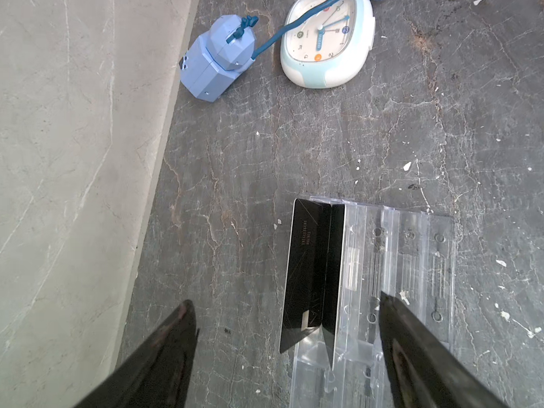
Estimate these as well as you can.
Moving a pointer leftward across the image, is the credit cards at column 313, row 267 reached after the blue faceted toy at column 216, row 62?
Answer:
No.
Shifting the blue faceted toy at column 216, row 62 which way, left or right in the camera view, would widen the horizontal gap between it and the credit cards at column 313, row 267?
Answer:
Left.
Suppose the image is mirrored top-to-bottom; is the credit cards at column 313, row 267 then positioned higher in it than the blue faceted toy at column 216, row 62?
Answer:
Yes.
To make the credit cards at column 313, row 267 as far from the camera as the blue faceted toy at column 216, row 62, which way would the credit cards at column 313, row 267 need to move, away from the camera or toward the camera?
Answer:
Away from the camera.
